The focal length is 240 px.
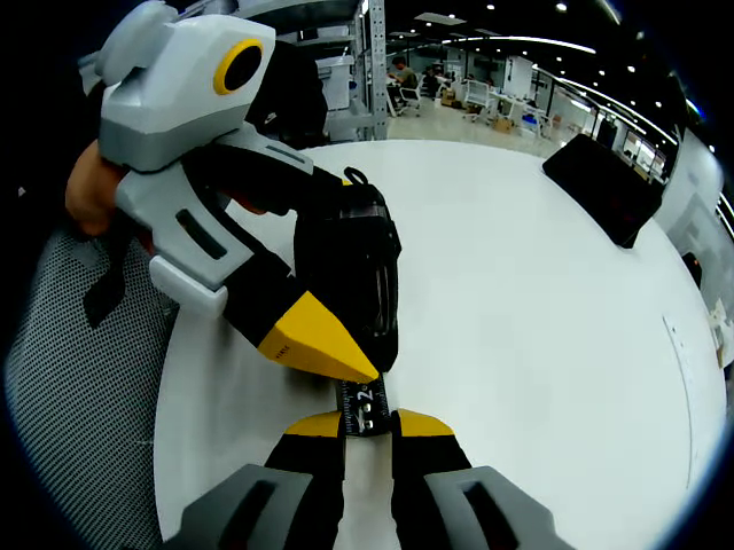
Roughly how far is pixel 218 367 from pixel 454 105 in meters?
4.76

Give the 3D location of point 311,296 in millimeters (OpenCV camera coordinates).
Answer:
(-24, 2, 99)

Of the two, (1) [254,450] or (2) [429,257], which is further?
(2) [429,257]

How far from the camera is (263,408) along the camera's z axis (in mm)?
130

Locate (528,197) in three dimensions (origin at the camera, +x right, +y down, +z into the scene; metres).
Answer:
(0.226, -0.133, 0.272)

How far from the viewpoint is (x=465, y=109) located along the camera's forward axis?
3.03m

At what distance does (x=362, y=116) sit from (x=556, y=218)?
733mm

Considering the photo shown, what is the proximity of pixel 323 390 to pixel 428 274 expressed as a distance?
0.383 ft

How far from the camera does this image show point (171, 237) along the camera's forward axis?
0.07 meters

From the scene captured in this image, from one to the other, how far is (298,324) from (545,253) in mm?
246

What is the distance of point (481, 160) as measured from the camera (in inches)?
13.51

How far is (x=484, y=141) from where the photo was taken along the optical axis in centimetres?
233.0

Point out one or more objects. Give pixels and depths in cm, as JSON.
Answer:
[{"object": "case", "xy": [345, 269], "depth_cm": 10.5}, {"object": "blade", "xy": [365, 408], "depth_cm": 10.9}]

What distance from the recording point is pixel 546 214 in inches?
9.82

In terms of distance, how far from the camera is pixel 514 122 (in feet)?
9.04

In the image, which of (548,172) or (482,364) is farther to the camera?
(548,172)

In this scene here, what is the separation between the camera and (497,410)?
0.402ft

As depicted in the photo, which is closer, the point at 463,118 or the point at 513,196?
the point at 513,196
